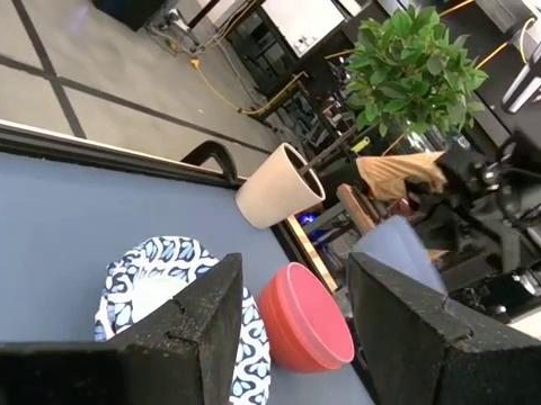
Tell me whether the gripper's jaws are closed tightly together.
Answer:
No, they are apart.
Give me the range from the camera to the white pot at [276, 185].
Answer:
Approx. 26.3 inches.
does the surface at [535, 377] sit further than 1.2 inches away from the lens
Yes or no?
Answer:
Yes.
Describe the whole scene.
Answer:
The view is tilted, with dark gripper jaws over a blue-grey table holding a blue and white patterned dish, a red bowl-like container and a pale pot. A leafy green plant and another dark robotic-looking device are at the right. Behind the table is a grey floor with dark lines, along with cables and equipment.
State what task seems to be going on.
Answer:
The gripper seems to be picking up or arranging dishes on a table.
